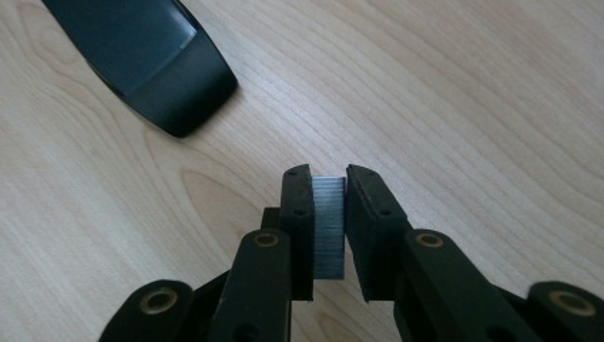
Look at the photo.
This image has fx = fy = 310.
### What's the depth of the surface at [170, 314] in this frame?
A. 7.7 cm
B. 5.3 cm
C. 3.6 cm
B

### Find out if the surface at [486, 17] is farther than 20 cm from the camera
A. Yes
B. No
B

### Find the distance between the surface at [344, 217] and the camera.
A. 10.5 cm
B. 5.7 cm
A

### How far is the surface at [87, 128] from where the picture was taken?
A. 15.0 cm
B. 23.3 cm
A

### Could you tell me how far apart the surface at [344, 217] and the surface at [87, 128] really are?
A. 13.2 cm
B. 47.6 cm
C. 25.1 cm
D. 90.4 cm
A

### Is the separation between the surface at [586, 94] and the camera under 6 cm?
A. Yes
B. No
B

